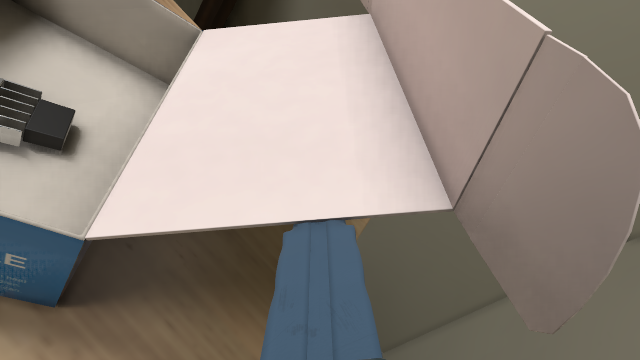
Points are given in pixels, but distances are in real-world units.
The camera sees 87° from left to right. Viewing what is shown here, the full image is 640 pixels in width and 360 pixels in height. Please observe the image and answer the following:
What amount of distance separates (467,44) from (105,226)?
0.16 meters

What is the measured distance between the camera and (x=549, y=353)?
0.56m

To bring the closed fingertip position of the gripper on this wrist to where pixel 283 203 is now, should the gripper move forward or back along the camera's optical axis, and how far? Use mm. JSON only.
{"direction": "back", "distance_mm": 27}

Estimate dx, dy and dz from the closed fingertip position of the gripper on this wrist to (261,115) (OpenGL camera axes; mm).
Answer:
(-33, 49, -23)

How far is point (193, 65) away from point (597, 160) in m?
0.24

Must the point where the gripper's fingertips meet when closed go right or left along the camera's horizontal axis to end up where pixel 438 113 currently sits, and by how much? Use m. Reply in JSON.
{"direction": "right", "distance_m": 0.051}

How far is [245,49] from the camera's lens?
26.0cm

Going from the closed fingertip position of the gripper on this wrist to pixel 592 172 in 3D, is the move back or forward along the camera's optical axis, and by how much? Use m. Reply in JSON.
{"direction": "back", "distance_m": 0.091}

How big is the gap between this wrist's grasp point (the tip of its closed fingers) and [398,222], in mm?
672

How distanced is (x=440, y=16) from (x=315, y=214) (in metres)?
0.10

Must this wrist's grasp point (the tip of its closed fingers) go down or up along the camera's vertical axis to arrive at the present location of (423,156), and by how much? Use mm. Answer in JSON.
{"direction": "up", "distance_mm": 24}

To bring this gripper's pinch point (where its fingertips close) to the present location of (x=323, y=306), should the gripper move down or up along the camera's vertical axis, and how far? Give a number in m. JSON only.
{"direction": "down", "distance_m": 0.021}

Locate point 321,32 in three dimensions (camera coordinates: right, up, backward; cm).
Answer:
(0.1, 11.9, -27.2)

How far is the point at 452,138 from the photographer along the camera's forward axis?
13.3cm

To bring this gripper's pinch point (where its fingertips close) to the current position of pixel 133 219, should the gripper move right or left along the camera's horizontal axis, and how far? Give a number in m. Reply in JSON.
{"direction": "left", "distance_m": 0.078}

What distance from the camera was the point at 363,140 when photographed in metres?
0.17

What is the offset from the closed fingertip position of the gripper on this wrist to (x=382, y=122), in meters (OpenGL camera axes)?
(0.032, 0.043, -0.008)

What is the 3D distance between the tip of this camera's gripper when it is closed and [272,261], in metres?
0.13

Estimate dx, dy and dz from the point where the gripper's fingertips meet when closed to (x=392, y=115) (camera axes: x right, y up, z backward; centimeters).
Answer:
(3.8, 4.7, -1.2)

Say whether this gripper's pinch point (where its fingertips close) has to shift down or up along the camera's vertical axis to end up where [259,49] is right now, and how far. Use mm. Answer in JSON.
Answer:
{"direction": "up", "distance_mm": 113}
